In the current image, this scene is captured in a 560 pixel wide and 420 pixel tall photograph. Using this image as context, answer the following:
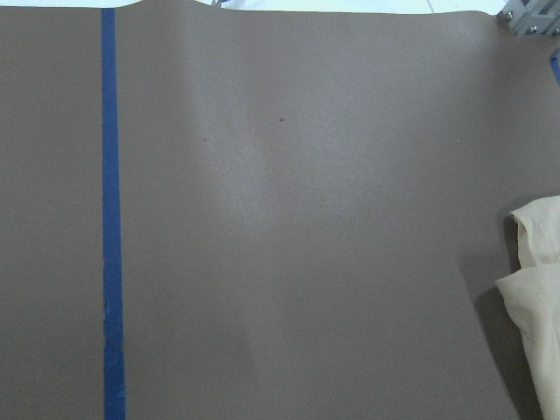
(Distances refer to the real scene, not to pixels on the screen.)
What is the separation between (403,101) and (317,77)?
0.073m

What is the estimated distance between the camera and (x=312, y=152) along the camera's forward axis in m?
0.294

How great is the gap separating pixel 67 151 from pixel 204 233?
103mm

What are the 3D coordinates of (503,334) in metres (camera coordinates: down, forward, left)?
(0.078, 0.259, -0.142)

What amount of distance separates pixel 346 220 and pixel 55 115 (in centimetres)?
20.7

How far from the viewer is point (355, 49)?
1.141 ft

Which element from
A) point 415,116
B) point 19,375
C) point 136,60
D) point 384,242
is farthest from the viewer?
point 415,116

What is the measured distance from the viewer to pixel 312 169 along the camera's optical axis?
0.945 feet

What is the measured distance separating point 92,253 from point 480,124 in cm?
30.7

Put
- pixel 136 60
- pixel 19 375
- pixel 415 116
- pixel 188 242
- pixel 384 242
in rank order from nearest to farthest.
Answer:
pixel 19 375
pixel 188 242
pixel 384 242
pixel 136 60
pixel 415 116

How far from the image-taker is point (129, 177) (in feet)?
0.854

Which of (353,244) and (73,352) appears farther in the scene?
(353,244)

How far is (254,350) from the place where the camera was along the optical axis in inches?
8.99

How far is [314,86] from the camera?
321 mm

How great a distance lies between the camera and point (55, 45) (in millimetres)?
294

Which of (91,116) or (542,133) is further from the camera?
(542,133)

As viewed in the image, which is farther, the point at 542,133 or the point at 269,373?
the point at 542,133

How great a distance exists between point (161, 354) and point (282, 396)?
0.069 m

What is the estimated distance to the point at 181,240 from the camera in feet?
0.815

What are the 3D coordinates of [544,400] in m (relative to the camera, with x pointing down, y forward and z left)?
(0.111, 0.238, -0.156)

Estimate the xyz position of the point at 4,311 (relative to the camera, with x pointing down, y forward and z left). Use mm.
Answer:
(53, 215, 146)

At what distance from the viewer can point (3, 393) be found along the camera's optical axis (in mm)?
199

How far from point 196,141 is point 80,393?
0.165 meters
